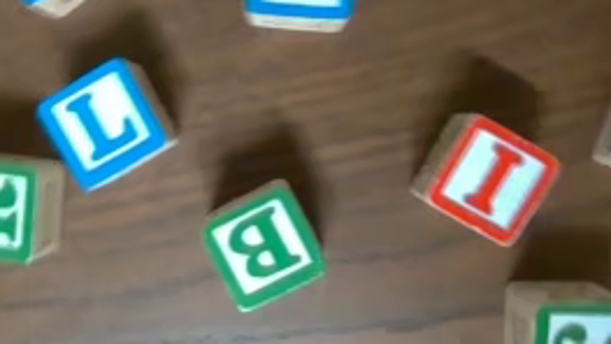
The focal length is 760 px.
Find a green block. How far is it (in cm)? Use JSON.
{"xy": [261, 233], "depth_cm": 22.9}
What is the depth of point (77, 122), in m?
0.227
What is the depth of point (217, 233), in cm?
23.0
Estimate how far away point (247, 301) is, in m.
0.232
